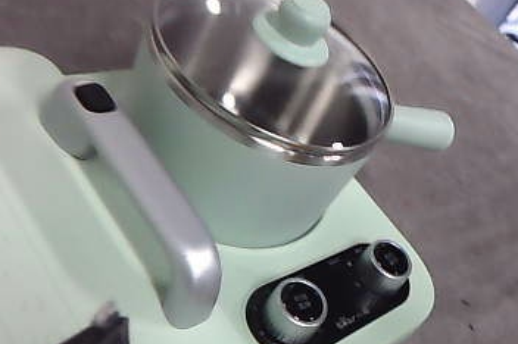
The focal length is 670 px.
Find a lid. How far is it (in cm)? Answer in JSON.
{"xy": [256, 56], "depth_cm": 38.6}
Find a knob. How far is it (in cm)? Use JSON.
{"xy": [295, 309], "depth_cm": 37.9}
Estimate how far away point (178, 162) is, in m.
0.369
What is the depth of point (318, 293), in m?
0.393
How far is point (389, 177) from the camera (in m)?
0.638
